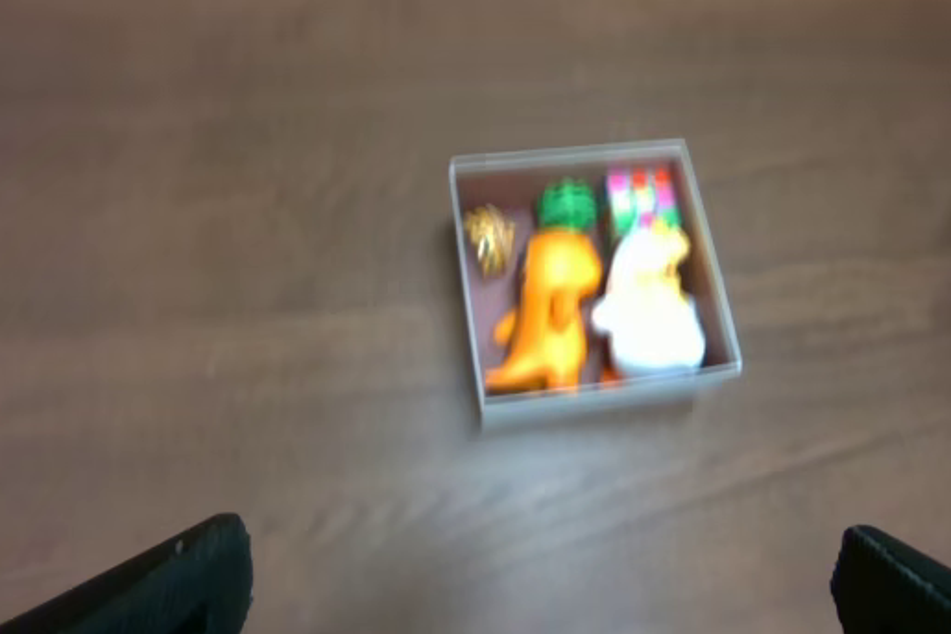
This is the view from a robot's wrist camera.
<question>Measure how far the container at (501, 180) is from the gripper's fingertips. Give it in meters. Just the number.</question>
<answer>0.421</answer>
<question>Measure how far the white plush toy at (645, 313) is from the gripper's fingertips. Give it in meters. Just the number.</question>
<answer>0.368</answer>
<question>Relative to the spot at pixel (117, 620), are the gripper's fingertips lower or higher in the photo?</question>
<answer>higher</answer>
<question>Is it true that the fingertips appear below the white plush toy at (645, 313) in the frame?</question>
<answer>yes</answer>
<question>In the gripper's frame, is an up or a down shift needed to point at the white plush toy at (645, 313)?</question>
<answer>down</answer>
